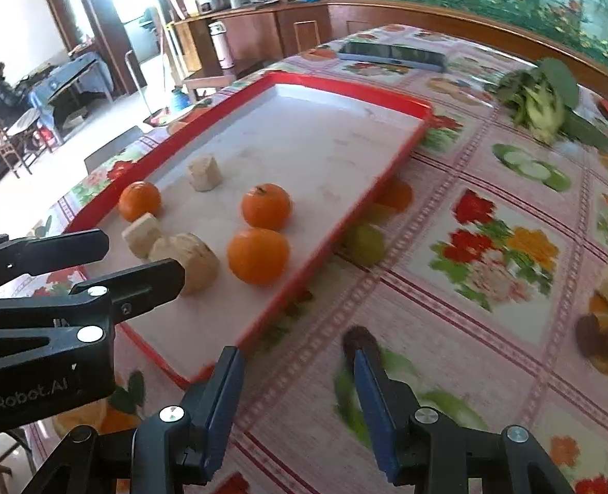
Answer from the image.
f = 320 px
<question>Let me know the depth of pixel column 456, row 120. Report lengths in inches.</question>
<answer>I'd say 11.4 in.</answer>
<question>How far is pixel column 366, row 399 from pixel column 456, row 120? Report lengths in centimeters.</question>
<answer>Estimated: 30.6 cm.</answer>
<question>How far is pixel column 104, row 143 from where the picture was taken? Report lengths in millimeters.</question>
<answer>It's 2220 mm away.</answer>
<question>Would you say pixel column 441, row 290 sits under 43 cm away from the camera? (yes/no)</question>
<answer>yes</answer>
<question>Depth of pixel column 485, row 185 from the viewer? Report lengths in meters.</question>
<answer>The camera is 0.225 m from pixel column 485, row 185.</answer>
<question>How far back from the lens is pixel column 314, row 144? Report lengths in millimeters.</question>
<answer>Looks like 278 mm.</answer>
